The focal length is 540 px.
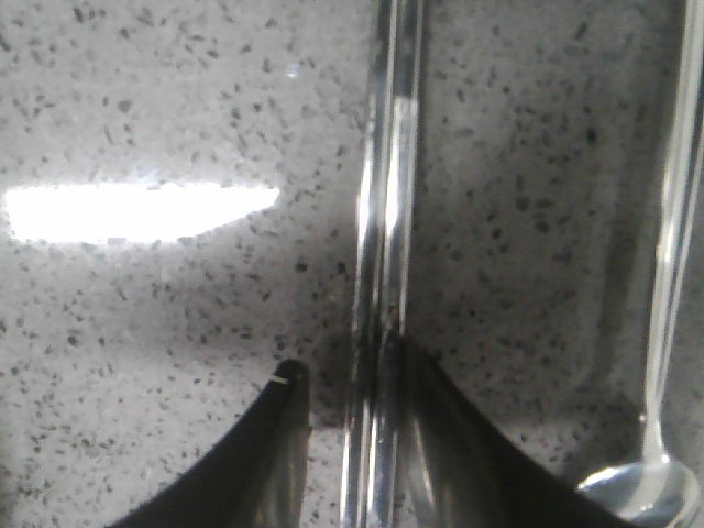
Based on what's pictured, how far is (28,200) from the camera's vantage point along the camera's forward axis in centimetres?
11.4

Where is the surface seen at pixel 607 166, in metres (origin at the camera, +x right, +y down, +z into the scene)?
(0.054, -0.018, 0.115)

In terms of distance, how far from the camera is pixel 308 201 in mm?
116

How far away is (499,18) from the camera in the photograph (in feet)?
0.346

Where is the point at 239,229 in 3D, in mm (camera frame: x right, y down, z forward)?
(-24, -5, 117)

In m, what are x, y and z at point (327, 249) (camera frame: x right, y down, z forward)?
(-0.005, 0.000, 0.119)

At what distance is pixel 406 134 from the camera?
0.364 ft

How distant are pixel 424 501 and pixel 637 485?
0.240 ft

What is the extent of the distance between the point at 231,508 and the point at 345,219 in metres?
0.066

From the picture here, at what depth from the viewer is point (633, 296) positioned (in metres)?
0.124

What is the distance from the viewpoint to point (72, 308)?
0.122 metres

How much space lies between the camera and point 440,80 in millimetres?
109

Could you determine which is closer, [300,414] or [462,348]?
[300,414]

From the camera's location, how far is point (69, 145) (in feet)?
0.364

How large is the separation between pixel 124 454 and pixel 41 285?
4.6 cm

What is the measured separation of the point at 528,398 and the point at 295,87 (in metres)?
0.090

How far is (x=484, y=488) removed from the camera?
6.8 cm

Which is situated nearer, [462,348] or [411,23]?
[411,23]

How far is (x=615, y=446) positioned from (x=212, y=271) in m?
0.108
